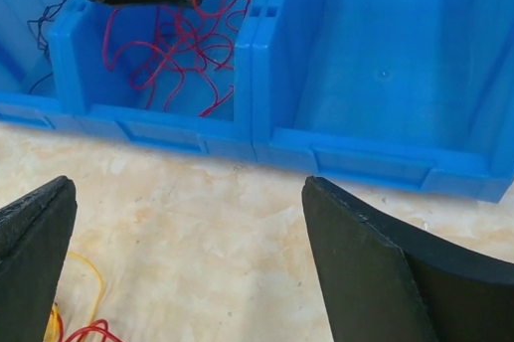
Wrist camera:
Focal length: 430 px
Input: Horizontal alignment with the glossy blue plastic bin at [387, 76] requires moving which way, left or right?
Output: right
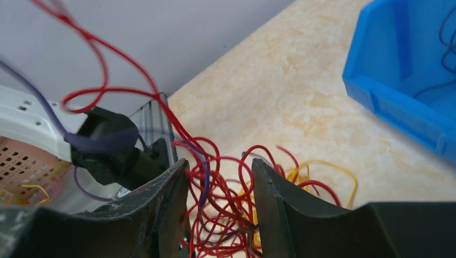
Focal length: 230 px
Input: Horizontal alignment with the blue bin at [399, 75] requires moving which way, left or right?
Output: right
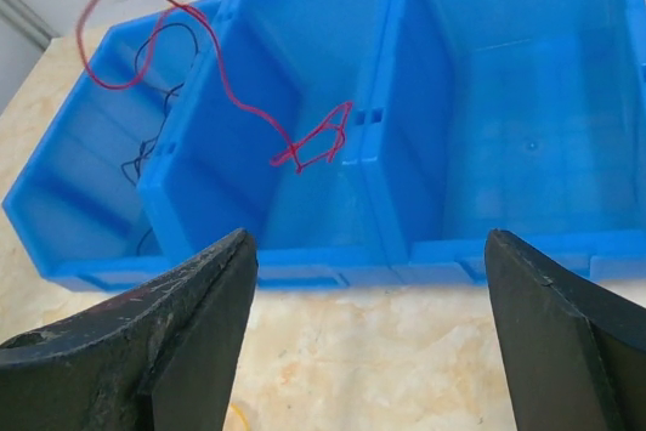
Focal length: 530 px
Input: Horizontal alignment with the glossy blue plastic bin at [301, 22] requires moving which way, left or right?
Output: left
